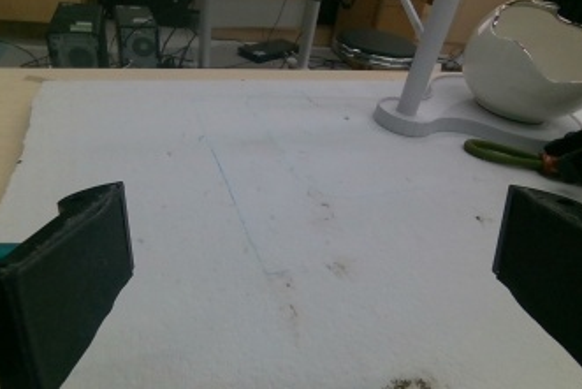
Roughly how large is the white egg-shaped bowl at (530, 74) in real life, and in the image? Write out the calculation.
Physical size: about 12.7 cm
Opposite edges: (485, 17), (577, 109)
Apparent size = sqrt((577 - 485)^2 + (109 - 17)^2) = 130 px
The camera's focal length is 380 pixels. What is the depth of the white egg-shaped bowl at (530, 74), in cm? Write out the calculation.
Depth = focal length * physical size / apparent size = 380 * 12.7 / 130 = 37.1 cm
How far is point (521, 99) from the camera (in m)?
0.372
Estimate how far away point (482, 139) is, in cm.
38.5
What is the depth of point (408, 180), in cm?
30.6
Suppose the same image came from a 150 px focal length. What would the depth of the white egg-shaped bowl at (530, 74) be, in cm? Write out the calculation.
Depth = focal length * physical size / apparent size = 150 * 12.7 / 130 = 14.7 cm
